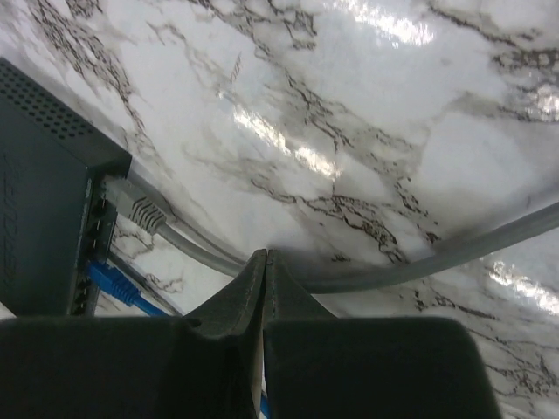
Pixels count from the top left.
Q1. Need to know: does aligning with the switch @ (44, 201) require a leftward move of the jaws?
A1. Yes

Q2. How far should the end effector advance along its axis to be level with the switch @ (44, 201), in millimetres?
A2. 35 mm

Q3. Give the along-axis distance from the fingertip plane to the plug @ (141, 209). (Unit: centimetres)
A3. 2.4 cm

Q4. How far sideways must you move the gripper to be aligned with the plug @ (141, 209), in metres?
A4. Left 0.060 m

